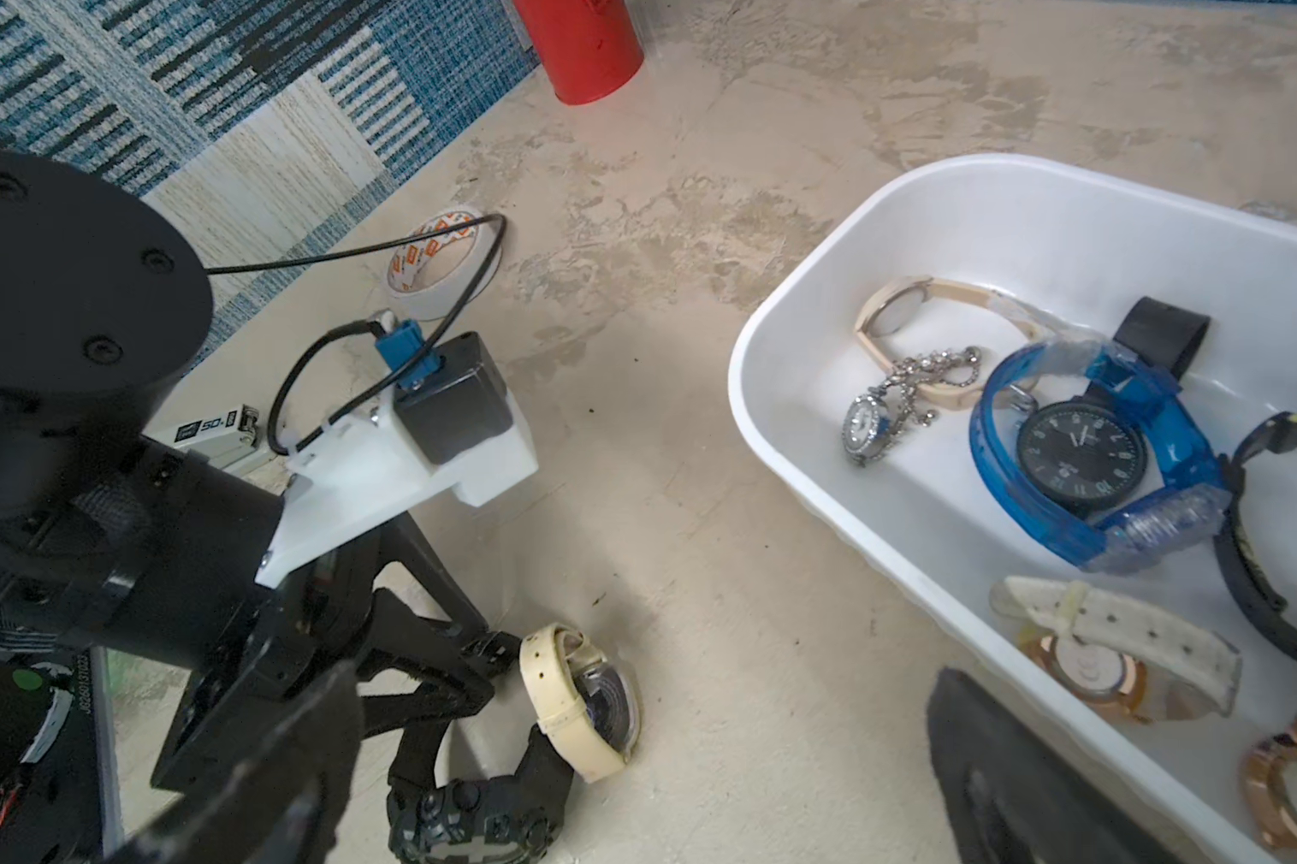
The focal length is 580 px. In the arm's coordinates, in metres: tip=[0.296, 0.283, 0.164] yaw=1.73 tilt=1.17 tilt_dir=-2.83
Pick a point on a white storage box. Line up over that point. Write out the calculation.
White storage box: pixel (759, 370)
Going straight down, the gripper lands at: (790, 807)
Offset right in the image ≈ 0.016 m (measured parallel to the ground, though from here the point appears left of the landing spot)
Offset up in the image ≈ 0.138 m
Image right, in the arm's axes = (cos(yaw), sin(yaw)) = (cos(1.73), sin(1.73)) = (-0.159, 0.987)
Image up, in the arm's axes = (-sin(yaw), cos(yaw)) = (-0.987, -0.159)
Move = offset right × image right + offset up × image up = 0.016 × (-0.159, 0.987) + 0.138 × (-0.987, -0.159) = (-0.139, -0.006) m
New position = tip + move = (0.296, 0.283) + (-0.139, -0.006) = (0.157, 0.277) m
Distance to move = √((-0.139)² + (-0.006)²) = 0.139 m
Lined up before the move (within 0.02 m)? 0.139 ≥ 0.02, so no
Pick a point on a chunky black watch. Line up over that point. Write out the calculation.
Chunky black watch: pixel (470, 824)
Going straight down, the gripper lands at: (790, 807)
Offset right in the image ≈ -0.102 m
Offset up in the image ≈ -0.007 m
Image right, in the arm's axes = (cos(yaw), sin(yaw)) = (cos(1.73), sin(1.73)) = (-0.159, 0.987)
Image up, in the arm's axes = (-sin(yaw), cos(yaw)) = (-0.987, -0.159)
Move = offset right × image right + offset up × image up = -0.102 × (-0.159, 0.987) + (-0.007) × (-0.987, -0.159) = (0.023, -0.100) m
New position = tip + move = (0.296, 0.283) + (0.023, -0.100) = (0.319, 0.183) m
Distance to move = √(0.023² + (-0.100)²) = 0.103 m
Lined up before the move (within 0.02 m)? 0.103 ≥ 0.02, so no
